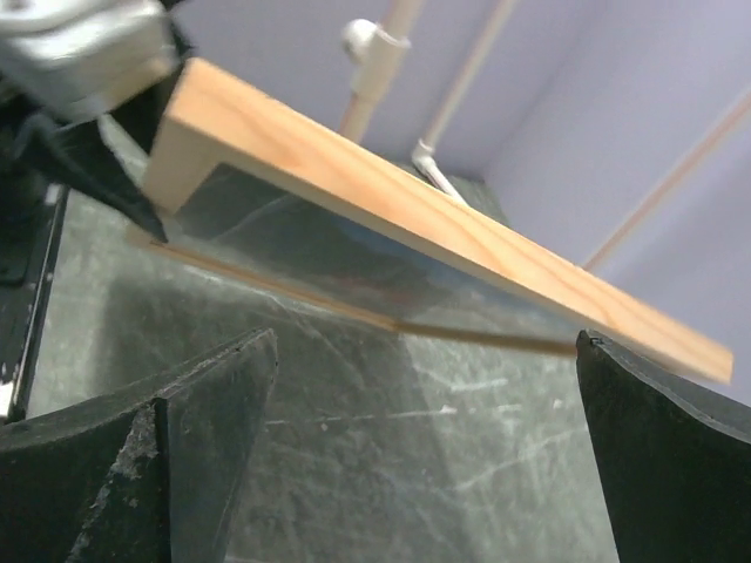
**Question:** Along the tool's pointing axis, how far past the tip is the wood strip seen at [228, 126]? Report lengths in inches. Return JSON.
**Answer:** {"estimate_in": 2.4}

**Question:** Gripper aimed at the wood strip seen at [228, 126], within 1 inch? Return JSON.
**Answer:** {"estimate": false}

